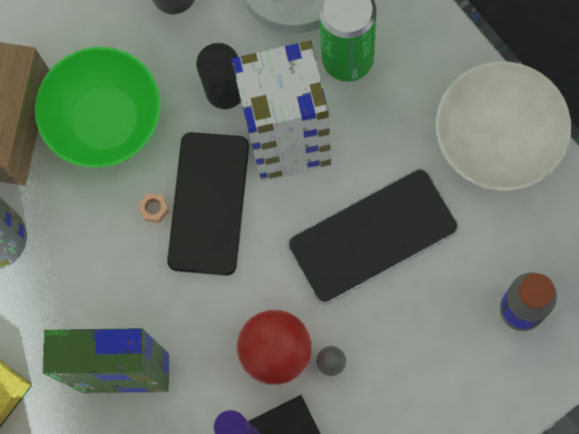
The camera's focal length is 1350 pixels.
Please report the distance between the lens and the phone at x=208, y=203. 1.33m
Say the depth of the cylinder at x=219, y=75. 1.28m
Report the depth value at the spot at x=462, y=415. 1.28m
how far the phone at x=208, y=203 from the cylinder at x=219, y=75 0.13m
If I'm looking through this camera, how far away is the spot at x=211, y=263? 1.32m
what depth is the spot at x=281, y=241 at 1.33m
